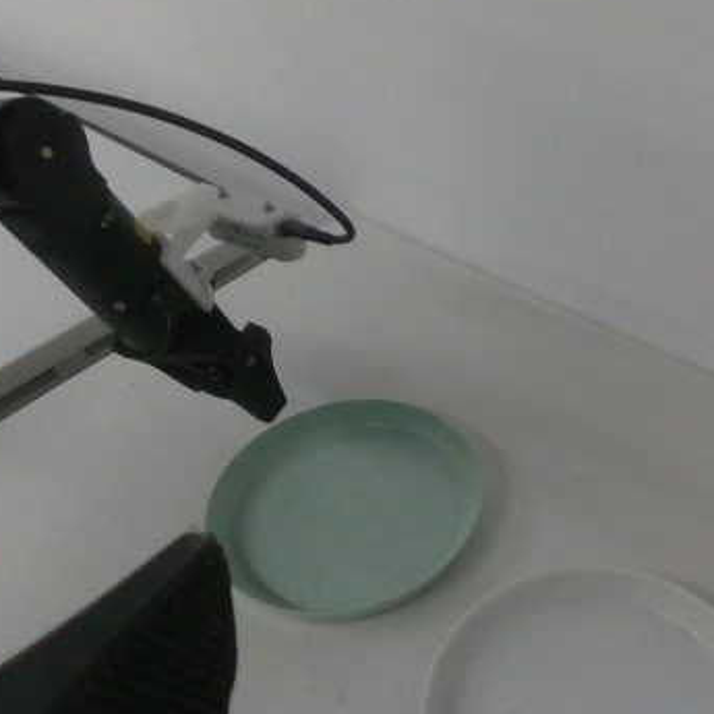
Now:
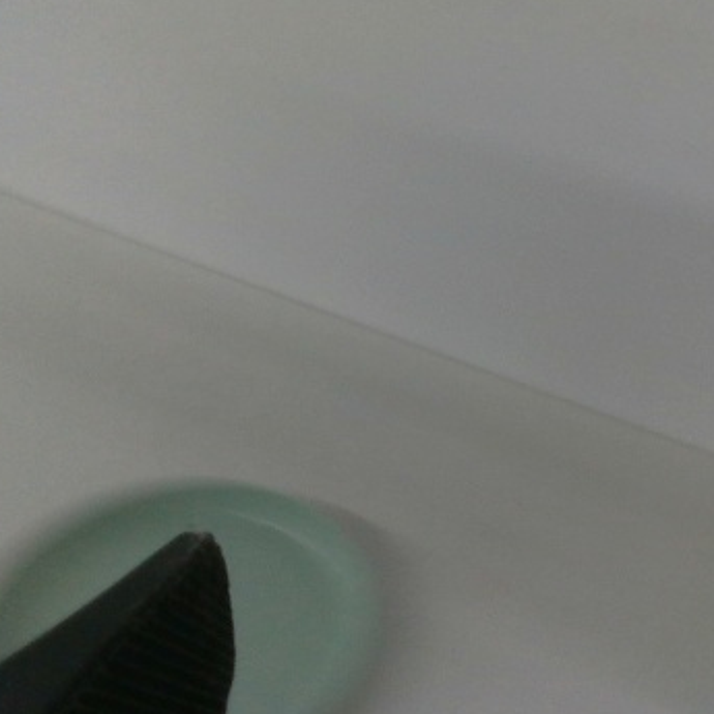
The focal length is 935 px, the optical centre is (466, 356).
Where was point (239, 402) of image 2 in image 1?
[653, 494]
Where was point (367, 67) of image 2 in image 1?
out of view
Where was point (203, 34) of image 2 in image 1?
[636, 133]
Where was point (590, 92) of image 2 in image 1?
out of view
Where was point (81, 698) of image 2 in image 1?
on the gripper
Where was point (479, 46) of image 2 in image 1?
out of view
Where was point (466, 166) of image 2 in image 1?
out of view
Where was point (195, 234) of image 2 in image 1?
[611, 310]
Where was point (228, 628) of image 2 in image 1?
on the gripper
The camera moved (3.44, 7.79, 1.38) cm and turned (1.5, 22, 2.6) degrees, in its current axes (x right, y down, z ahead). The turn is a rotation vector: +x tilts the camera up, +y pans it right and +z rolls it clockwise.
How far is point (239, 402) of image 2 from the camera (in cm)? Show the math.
In image 1: (653, 494)
Lens distortion: small
With the camera's turn undone = (653, 494) rotated by (-1.5, -22, -2.6) degrees = (296, 518)
Parallax in y = 518 − 402 = 116 px
Pixels from centre = 518 − 356 = 162 px
Depth = (focal length × move down − pixels from centre × move ahead) / parallax = (935 × 7.79 − 162 × 1.38) / 116 = (7283.65 − 223.56) / 116 = 7060.09 / 116 = 60.9 cm
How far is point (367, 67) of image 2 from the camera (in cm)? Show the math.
In image 1: out of view, so can't triangulate
Depth by eye ≈ 58.2 cm
